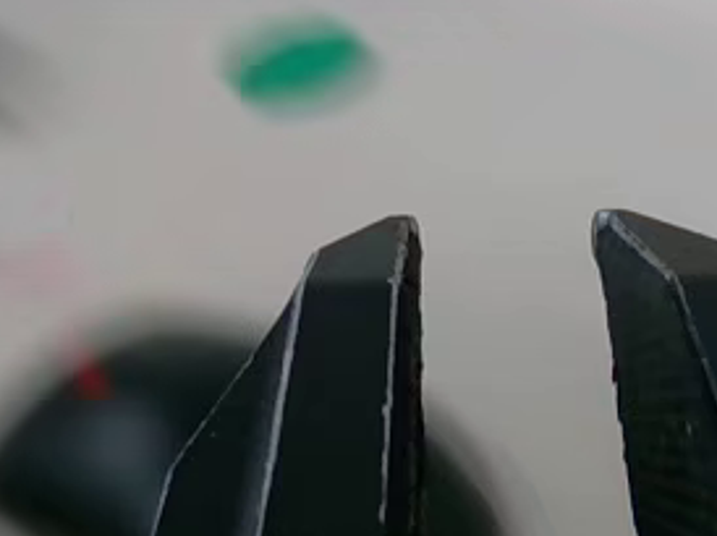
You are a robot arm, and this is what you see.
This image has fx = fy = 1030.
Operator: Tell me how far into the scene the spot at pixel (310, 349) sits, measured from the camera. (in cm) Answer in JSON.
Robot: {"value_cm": 7}
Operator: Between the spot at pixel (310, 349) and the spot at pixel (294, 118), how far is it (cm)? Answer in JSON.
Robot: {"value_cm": 26}
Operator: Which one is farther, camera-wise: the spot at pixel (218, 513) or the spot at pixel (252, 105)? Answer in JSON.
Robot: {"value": "spot at pixel (252, 105)"}
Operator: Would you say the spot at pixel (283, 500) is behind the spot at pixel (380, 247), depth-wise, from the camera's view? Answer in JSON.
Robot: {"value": false}
